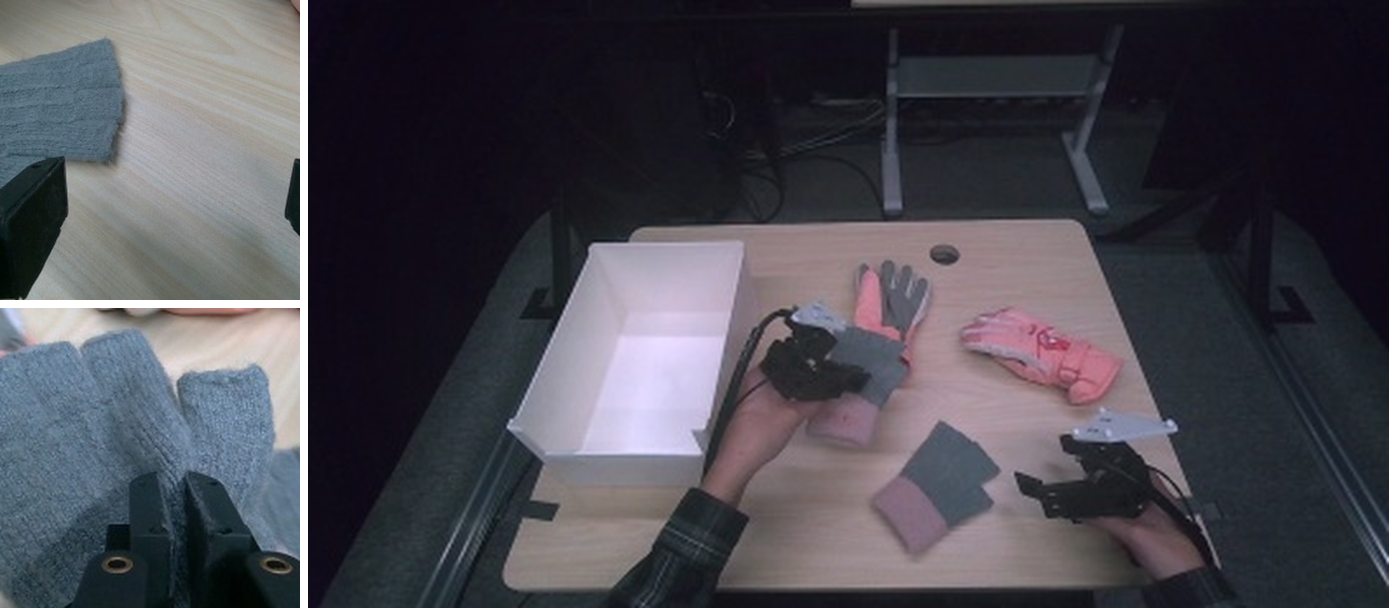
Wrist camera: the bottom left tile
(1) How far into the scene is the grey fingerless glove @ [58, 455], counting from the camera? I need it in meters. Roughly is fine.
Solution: I'd say 0.12 meters.
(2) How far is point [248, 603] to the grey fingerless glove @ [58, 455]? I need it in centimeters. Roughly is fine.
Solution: Straight line: 7 centimeters.
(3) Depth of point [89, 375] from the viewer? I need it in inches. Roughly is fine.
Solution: I'd say 5 inches.
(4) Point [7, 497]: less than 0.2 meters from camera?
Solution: yep
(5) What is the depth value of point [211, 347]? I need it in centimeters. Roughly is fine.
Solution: 29 centimeters, roughly.
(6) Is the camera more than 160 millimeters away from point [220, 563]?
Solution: nope
